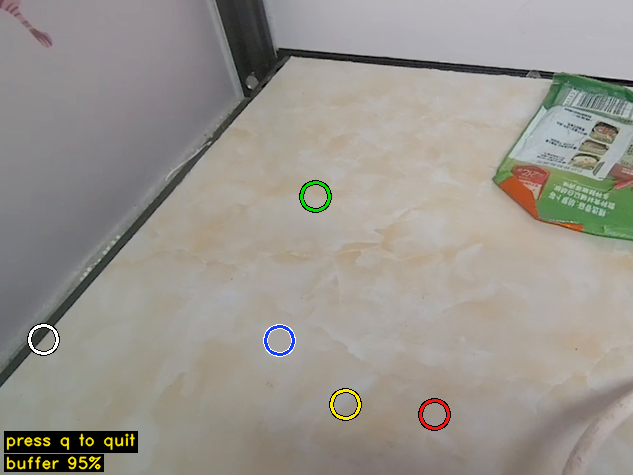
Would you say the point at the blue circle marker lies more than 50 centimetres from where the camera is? no
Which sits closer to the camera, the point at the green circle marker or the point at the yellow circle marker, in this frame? point at the yellow circle marker
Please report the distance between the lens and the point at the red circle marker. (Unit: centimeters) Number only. 19.2
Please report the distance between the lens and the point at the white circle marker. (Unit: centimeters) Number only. 26.4
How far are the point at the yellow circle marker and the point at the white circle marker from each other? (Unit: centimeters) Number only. 15.4
